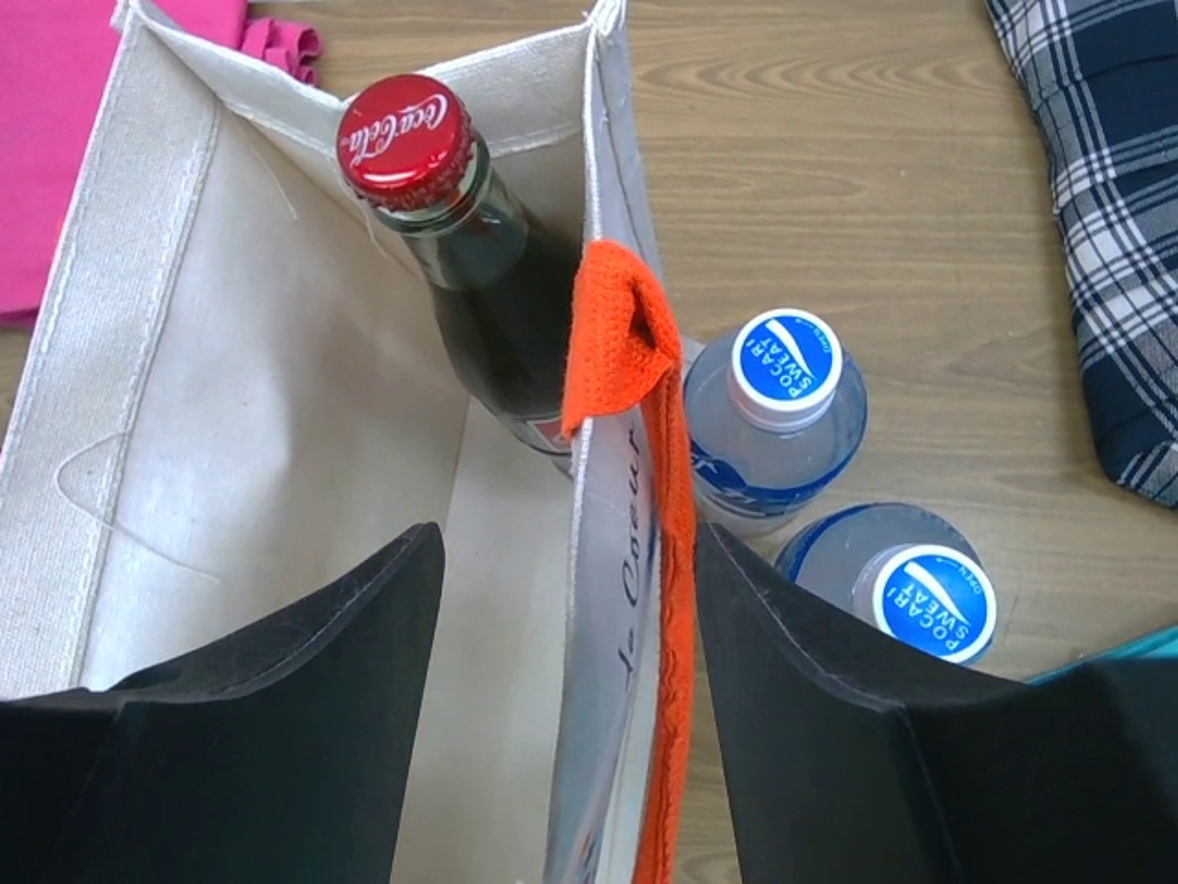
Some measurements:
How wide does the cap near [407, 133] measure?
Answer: 1.1 inches.
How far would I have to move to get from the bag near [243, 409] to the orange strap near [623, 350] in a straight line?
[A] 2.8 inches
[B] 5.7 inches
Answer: [B] 5.7 inches
